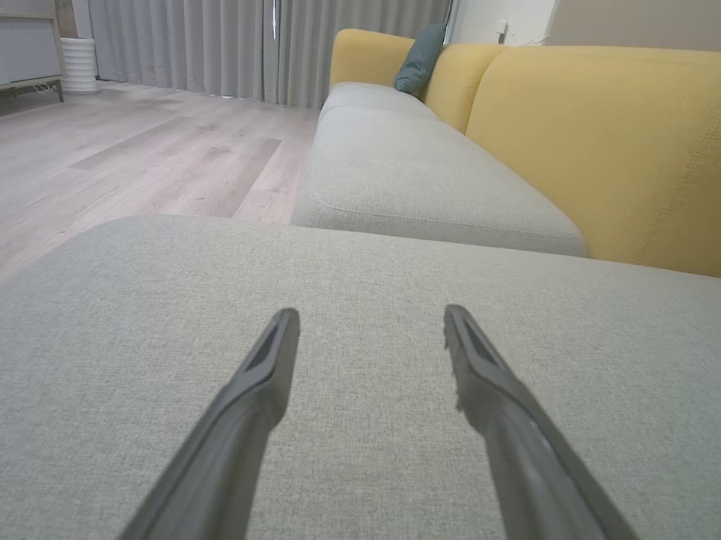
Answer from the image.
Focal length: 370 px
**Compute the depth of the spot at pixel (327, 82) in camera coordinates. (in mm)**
It's about 3511 millimeters away.

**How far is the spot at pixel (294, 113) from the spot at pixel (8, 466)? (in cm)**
Roughly 341.7 centimeters.

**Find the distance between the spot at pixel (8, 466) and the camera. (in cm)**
Its depth is about 17.8 centimeters.

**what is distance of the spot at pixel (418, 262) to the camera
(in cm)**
The depth is 40.1 centimeters.

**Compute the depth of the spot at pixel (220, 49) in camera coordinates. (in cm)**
Approximately 335.2 centimeters.

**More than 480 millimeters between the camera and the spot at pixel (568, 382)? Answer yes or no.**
no

